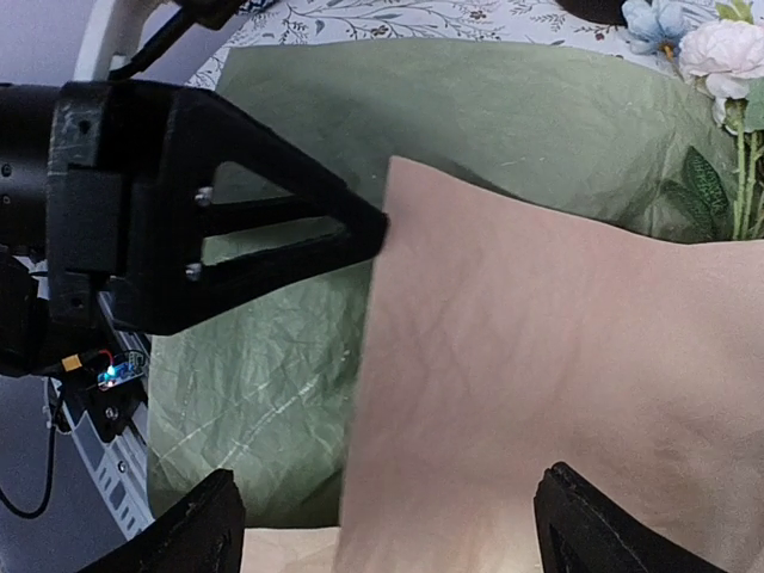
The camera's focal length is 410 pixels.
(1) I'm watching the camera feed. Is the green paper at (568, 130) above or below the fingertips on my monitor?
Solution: above
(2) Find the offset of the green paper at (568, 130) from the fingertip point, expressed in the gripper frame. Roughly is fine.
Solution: right: 4 inches, then up: 3 inches, then forward: 6 inches
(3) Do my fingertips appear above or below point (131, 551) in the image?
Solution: above
